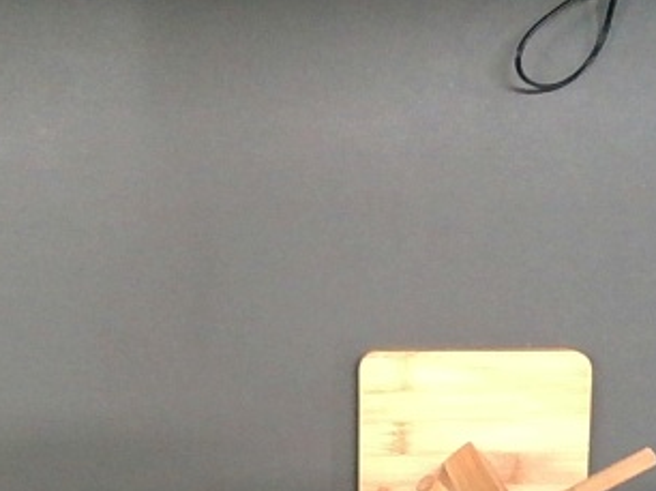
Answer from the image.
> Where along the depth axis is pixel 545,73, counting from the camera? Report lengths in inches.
22.8 inches.
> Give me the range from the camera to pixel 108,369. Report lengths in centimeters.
Depth: 58.4 centimeters.
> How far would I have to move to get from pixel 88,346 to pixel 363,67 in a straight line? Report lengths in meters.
Straight line: 0.274 meters.
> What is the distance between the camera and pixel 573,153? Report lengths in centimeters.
It's 58.4 centimeters away.
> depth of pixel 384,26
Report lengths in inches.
Approximately 22.7 inches.
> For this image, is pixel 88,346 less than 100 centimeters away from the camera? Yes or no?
yes
